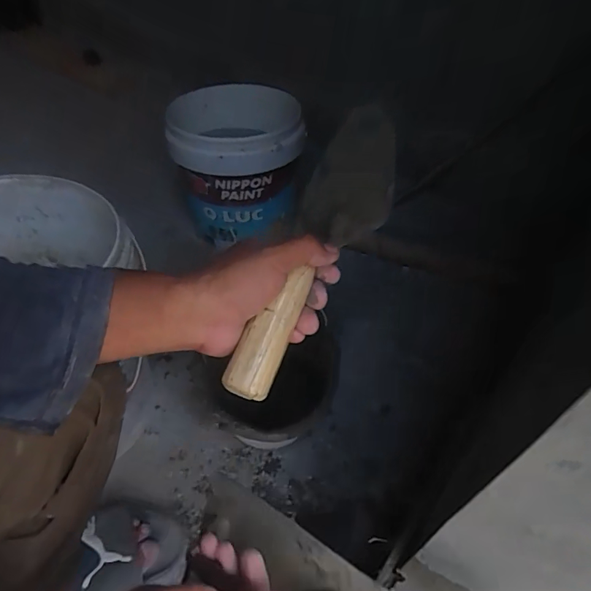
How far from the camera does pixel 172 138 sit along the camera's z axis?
861 mm

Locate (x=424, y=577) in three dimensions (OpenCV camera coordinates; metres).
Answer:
(0.122, 0.265, 0.405)

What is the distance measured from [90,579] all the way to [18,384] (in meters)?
0.42

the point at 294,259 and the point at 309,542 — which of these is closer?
the point at 294,259

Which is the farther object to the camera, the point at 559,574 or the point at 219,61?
the point at 219,61

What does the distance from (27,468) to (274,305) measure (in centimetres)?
21.2

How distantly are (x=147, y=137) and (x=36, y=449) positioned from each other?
1.47 metres

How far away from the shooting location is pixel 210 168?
86.1cm

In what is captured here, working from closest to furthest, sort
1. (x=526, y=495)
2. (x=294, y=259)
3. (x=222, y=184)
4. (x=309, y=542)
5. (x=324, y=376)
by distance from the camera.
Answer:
(x=526, y=495) → (x=294, y=259) → (x=309, y=542) → (x=324, y=376) → (x=222, y=184)

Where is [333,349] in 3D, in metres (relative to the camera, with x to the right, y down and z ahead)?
(0.056, 0.081, 0.639)

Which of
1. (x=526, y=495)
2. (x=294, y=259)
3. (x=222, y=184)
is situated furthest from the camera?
(x=222, y=184)

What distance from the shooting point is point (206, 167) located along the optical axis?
0.86m

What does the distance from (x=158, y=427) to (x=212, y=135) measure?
0.54 meters

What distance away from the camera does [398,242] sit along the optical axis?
101.3 centimetres

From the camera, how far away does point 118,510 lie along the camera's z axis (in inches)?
24.69

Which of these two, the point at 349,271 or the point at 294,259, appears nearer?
the point at 294,259

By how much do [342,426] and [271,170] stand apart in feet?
1.67

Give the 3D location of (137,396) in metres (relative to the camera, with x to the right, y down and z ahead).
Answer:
(-0.244, 0.156, 0.666)

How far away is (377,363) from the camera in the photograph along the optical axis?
0.84 meters

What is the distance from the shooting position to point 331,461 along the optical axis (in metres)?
0.70

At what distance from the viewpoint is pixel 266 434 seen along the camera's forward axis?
582mm

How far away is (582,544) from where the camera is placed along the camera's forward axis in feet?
0.76

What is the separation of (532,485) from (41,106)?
207.4cm
